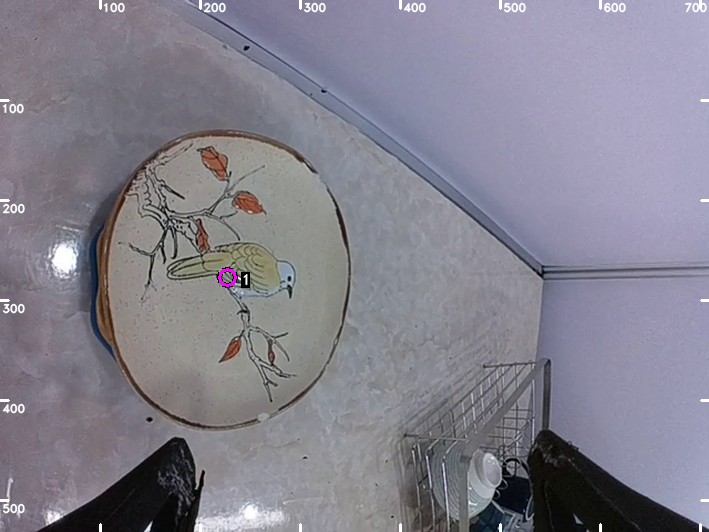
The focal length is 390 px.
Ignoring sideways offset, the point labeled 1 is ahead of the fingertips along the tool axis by sixteen centimetres.
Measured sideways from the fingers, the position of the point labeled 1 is eight centimetres left.
